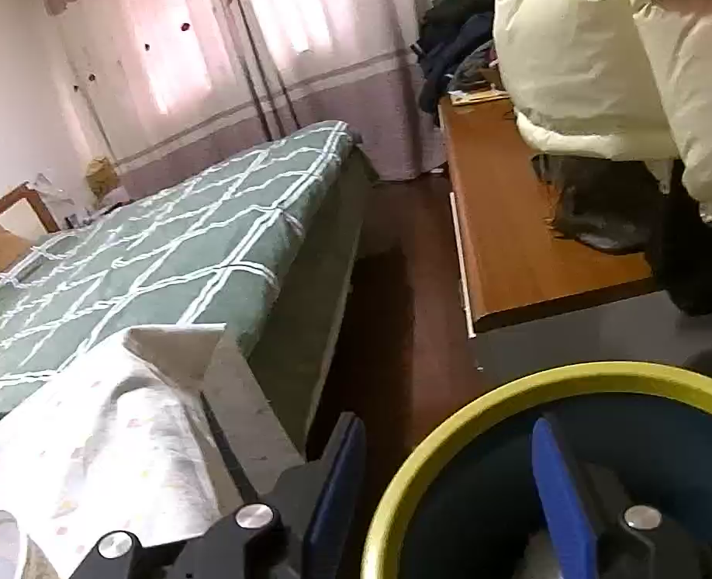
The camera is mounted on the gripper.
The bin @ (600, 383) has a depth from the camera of 0.257 m.
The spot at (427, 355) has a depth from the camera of 1.563 m.
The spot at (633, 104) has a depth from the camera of 0.223 m.
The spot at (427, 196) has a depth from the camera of 2.707 m.
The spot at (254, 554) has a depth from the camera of 0.071 m.
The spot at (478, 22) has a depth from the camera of 1.971 m.
